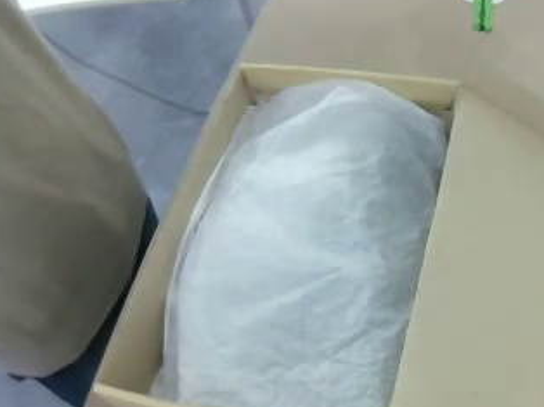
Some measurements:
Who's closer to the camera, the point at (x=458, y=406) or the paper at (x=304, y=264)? point at (x=458, y=406)
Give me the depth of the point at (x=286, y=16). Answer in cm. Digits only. 82.4
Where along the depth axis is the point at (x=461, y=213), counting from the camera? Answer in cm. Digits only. 45.9
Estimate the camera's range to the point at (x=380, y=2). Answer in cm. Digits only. 80.2
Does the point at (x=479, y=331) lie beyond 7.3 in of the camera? yep
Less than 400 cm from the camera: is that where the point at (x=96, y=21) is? yep
